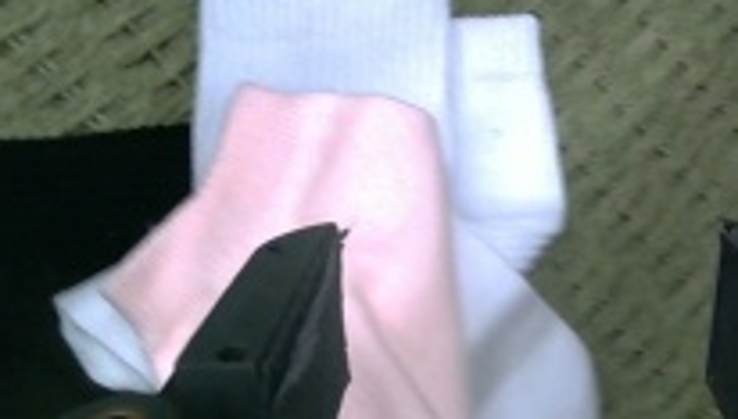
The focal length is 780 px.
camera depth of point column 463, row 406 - 173 mm
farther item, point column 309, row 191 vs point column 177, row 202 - point column 177, row 202
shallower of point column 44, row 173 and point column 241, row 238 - point column 241, row 238
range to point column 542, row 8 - 247 mm
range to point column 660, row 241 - 233 mm
